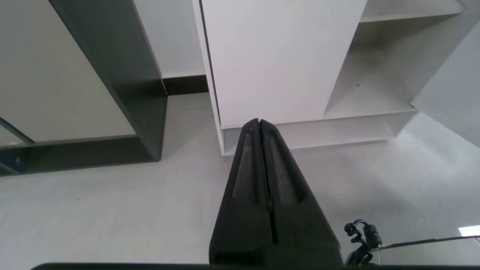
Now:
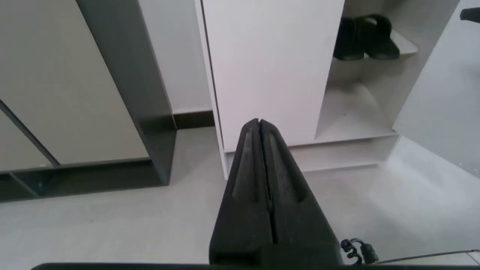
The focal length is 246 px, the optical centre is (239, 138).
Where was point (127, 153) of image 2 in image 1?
[110, 130]
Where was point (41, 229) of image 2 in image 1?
[25, 209]
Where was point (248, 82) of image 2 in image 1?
[251, 52]
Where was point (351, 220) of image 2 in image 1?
[355, 200]
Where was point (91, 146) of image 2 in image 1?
[67, 123]
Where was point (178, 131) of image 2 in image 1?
[170, 97]
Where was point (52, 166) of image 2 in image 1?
[25, 144]
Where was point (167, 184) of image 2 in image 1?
[158, 159]
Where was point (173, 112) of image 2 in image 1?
[163, 76]
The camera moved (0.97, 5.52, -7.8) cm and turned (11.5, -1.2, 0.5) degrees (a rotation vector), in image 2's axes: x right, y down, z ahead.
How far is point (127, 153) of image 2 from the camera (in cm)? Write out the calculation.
In image 1: (110, 130)
Lens distortion: small
Without the rotation = (110, 130) rotated by (-11.5, 1.2, -0.5) degrees = (115, 181)
Shift in y = 181 - 153 = 28 px
Pixels from centre = 181 - 138 = 43 px
Depth = (focal length * move down - pixels from centre * move ahead) / shift = (246 * 5.52 - 43 * (-7.8)) / 28 = (1357.92 - (-335.4)) / 28 = 1693.32 / 28 = 60.5 cm
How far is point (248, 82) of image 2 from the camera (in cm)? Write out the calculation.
In image 1: (251, 52)
Lens distortion: small
Without the rotation = (251, 52) rotated by (-11.5, 1.2, -0.5) degrees = (255, 104)
Shift in y = 104 - 82 = 22 px
Pixels from centre = 104 - 138 = -34 px
Depth = (focal length * move down - pixels from centre * move ahead) / shift = (246 * 5.52 - (-34) * (-7.8)) / 22 = (1357.92 - 265.2) / 22 = 1092.72 / 22 = 49.7 cm
